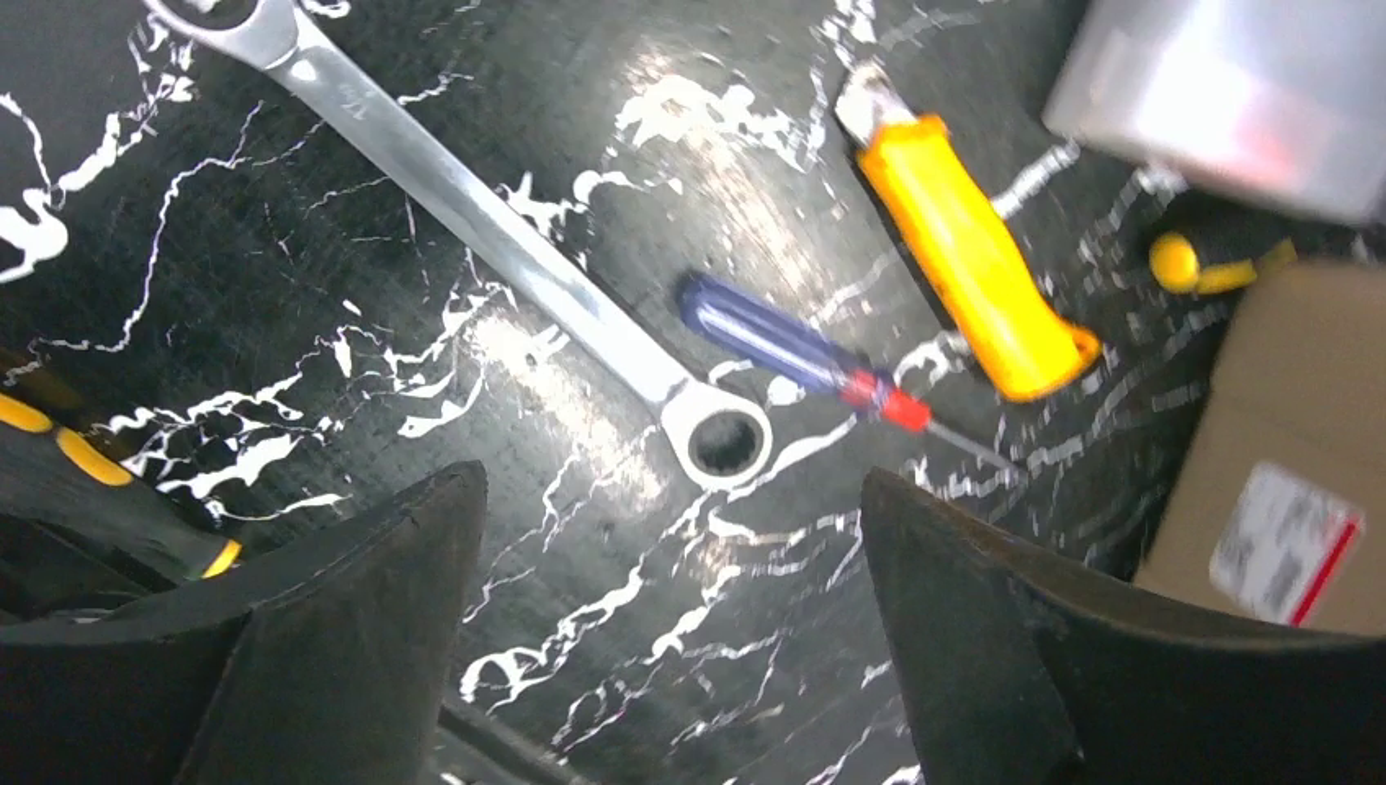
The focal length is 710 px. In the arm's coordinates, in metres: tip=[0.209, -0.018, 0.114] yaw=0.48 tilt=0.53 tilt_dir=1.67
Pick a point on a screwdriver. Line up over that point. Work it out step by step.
Screwdriver: at (737, 322)
Going straight down, the gripper lands at: (611, 345)
Gap right in the image: about 0.040 m
Gap up in the image: about 0.008 m
Image right, in the arm's axes = (cos(yaw), sin(yaw)) = (cos(0.48), sin(0.48)) = (0.887, 0.462)
Image up, in the arm's axes = (-sin(yaw), cos(yaw)) = (-0.462, 0.887)
Move = gap right * image right + gap up * image up = 0.040 * (0.887, 0.462) + 0.008 * (-0.462, 0.887) = (0.032, 0.026) m
New position = tip + move = (0.209, -0.018) + (0.032, 0.026) = (0.241, 0.008) m
Length of the move = sqrt(0.032^2 + 0.026^2) = 0.041 m
Lined up to begin with (within 0.02 m)? 0.041 >= 0.02, so no
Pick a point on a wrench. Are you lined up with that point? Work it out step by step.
Wrench: at (715, 424)
Going straight down, the gripper lands at: (611, 345)
Gap right in the image: about 0.037 m
Gap up in the image: about -0.034 m
Image right, in the arm's axes = (cos(yaw), sin(yaw)) = (cos(0.48), sin(0.48)) = (0.887, 0.462)
Image up, in the arm's axes = (-sin(yaw), cos(yaw)) = (-0.462, 0.887)
Move = gap right * image right + gap up * image up = 0.037 * (0.887, 0.462) + (-0.034) * (-0.462, 0.887) = (0.049, -0.013) m
New position = tip + move = (0.209, -0.018) + (0.049, -0.013) = (0.258, -0.031) m
Length of the move = sqrt(0.049^2 + (-0.013)^2) = 0.051 m
Lined up (within 0.02 m)? 0.051 >= 0.02, so no
